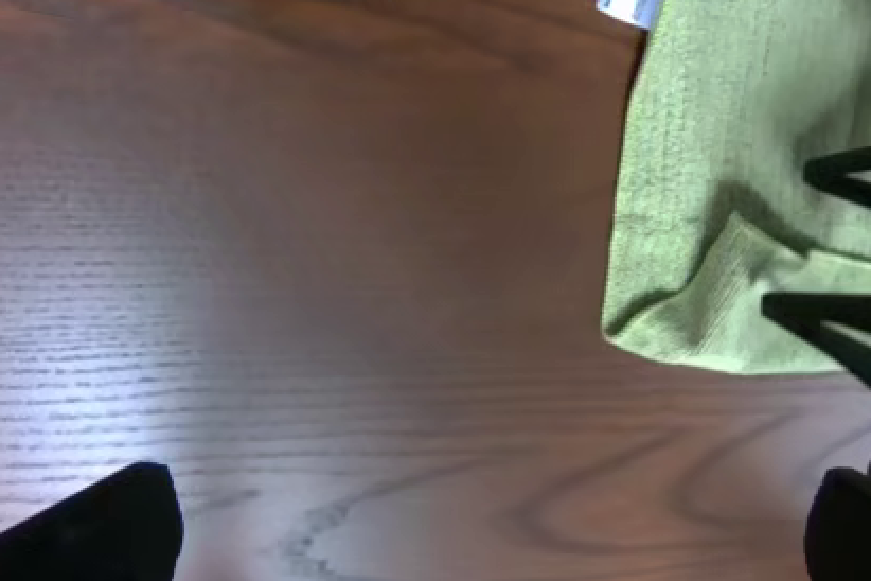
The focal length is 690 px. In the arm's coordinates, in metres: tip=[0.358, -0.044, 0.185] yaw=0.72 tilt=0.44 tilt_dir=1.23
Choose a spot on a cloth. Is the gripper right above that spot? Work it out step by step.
Cloth: pixel (836, 22)
Where the gripper would land: (294, 228)
Gap right in the picture: about 0.267 m
Gap up in the picture: about 0.089 m
Picture right, in the arm's axes = (cos(yaw), sin(yaw)) = (cos(0.72), sin(0.72)) = (0.752, 0.659)
Picture up, in the arm's axes = (-sin(yaw), cos(yaw)) = (-0.659, 0.752)
Move = gap right * picture right + gap up * picture up = 0.267 * (0.752, 0.659) + 0.089 * (-0.659, 0.752) = (0.142, 0.243) m
Goal = tip + move = (0.358, -0.044) + (0.142, 0.243) = (0.500, 0.199) m
Length of the move = sqrt(0.142^2 + 0.243^2) = 0.281 m
Lined up (within 0.02 m)? 0.281 >= 0.02, so no
